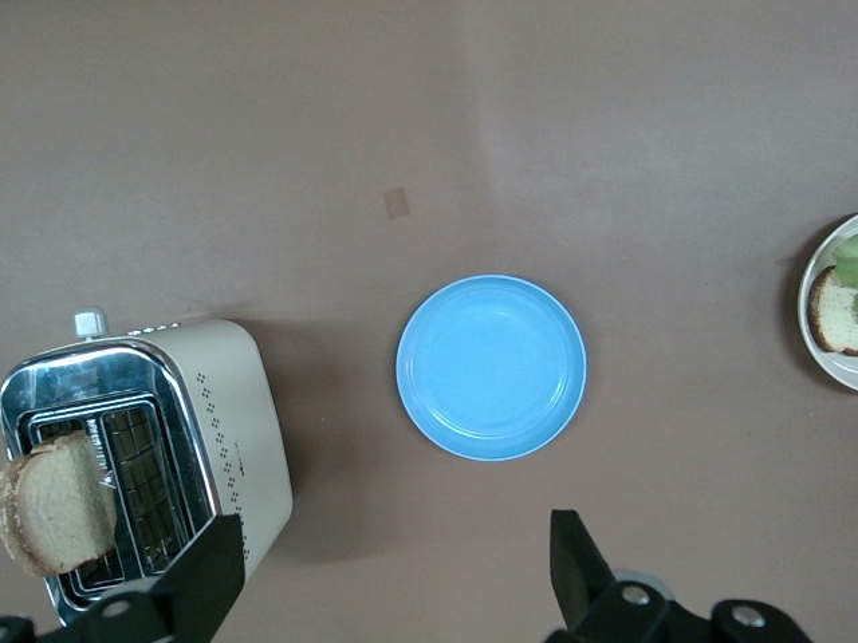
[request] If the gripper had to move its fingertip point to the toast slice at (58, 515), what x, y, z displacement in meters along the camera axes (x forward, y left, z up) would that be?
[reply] 0.222, 0.270, -0.079
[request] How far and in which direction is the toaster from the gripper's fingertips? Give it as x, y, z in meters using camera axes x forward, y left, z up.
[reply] 0.230, 0.190, 0.006
